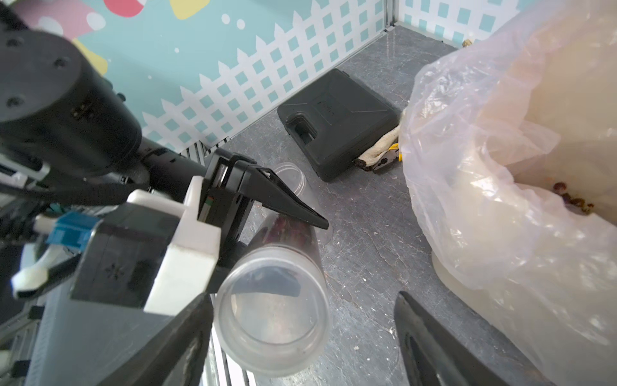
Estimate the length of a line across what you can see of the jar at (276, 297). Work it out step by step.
Actual size: about 5.2 cm
Opposite edges: (232, 268), (328, 332)
Size in the image = sqrt((328 - 232)^2 + (332 - 268)^2) = 115 px
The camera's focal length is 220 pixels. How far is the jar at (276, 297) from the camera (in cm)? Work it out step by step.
Depth = focal length * actual size / size in the image = 220 * 5.2 / 115 = 9.9 cm
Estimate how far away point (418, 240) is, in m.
0.36
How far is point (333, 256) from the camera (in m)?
0.39
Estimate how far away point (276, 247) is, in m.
0.11
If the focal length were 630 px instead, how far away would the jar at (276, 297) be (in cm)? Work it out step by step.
Depth = focal length * actual size / size in the image = 630 * 5.2 / 115 = 28.5 cm
